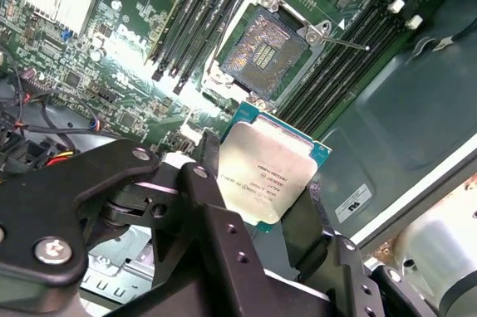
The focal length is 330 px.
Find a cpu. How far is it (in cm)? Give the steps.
Pixel: (270, 169)
Endpoints: (219, 146), (301, 192)
Apparent size = √((301 − 219)² + (192 − 146)²) = 94 px
True size ≈ 4.2 cm
Distance = focal length × true size / apparent size = 330 × 4.2 / 94 = 14.7 cm
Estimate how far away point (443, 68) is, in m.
0.222
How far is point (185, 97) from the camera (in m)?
0.304
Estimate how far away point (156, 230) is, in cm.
11.5
